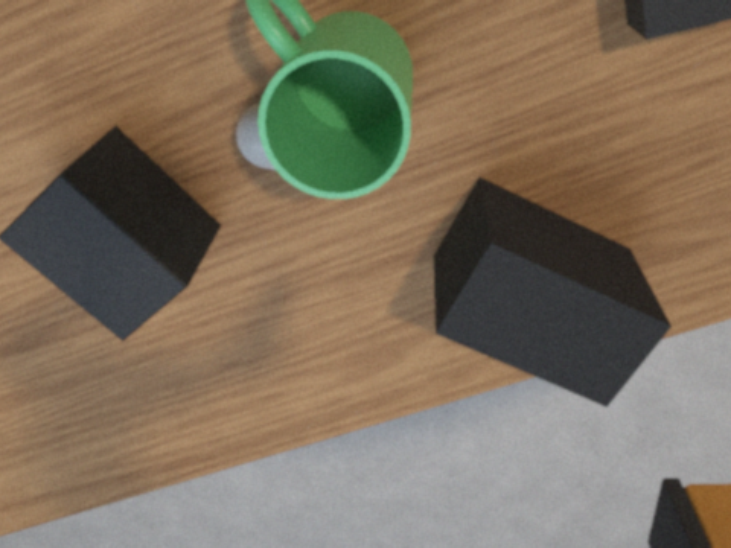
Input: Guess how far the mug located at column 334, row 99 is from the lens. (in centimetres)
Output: 42 centimetres
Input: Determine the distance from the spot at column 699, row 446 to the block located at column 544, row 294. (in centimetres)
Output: 111 centimetres
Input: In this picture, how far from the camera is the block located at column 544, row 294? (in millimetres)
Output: 375 millimetres
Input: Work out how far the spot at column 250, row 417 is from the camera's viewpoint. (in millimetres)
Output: 539 millimetres
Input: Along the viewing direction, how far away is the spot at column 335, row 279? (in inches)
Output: 19 inches
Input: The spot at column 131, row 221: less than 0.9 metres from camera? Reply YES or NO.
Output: YES
